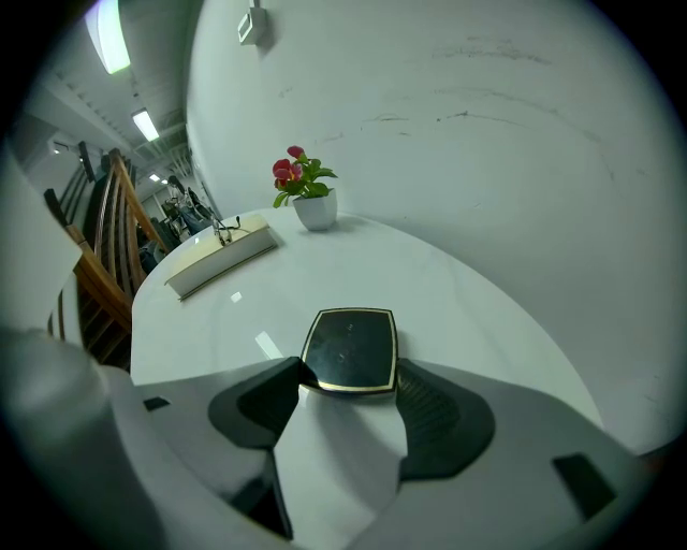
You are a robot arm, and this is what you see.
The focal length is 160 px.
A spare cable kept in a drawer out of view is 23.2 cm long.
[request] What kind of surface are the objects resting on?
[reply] A glossy white tabletop
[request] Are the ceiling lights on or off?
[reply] They are on
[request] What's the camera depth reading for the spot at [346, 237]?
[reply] 28.3 cm
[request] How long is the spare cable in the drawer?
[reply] The spare cable is 23.2 cm long.
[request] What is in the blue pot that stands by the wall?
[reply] The pot is white; it holds a flowering plant
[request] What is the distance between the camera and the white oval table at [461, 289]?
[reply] 16.2 cm
